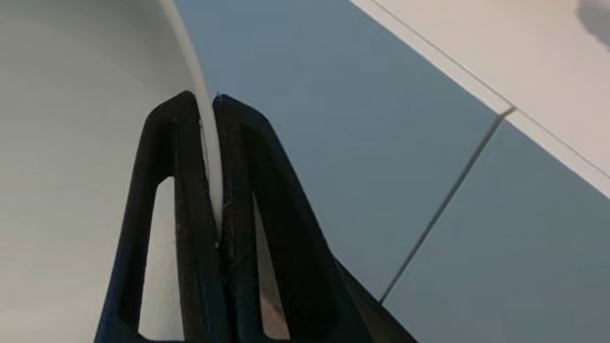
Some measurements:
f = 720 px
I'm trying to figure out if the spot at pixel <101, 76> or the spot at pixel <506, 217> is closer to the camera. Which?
the spot at pixel <101, 76>
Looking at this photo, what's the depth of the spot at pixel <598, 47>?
70.5cm
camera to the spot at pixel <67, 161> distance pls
16.4cm
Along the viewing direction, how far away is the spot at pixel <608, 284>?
61.5cm
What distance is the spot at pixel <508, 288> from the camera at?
68.8cm
